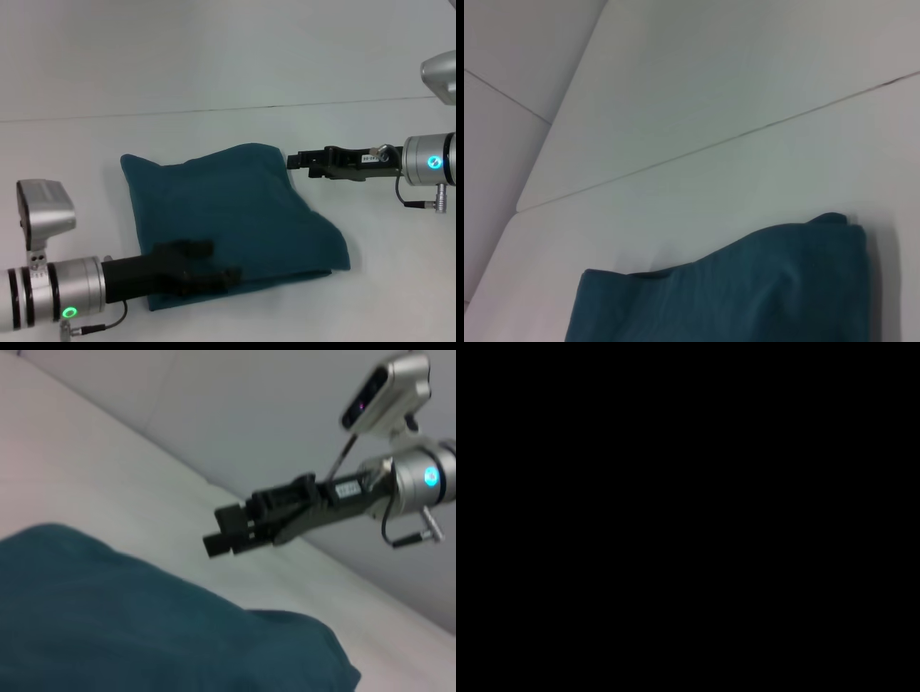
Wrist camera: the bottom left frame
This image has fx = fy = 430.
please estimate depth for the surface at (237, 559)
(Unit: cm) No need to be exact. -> Roughly 54 centimeters.
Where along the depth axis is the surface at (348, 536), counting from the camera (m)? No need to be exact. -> Roughly 0.76 meters.
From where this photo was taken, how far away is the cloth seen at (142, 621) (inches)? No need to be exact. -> Roughly 12 inches.
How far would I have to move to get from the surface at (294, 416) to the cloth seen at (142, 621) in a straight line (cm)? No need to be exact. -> Roughly 56 centimeters.
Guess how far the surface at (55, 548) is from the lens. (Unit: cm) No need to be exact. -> Roughly 35 centimeters.
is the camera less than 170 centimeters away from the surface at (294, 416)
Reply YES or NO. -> YES.
